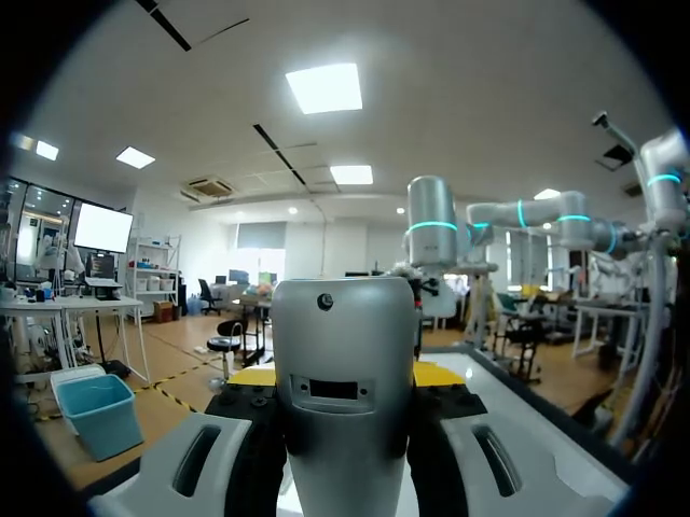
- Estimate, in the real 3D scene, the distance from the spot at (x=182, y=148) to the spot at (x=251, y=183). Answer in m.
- Somewhere around 1.57 meters.
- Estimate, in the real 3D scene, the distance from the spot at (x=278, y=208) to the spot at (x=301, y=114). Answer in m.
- Somewhere around 2.95 meters.
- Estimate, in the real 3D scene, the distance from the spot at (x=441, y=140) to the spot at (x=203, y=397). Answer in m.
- Somewhere around 3.51 meters.
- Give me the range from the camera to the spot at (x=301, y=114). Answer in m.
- Somewhere near 1.91 meters.
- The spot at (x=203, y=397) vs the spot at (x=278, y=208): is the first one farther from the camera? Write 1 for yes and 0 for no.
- 0
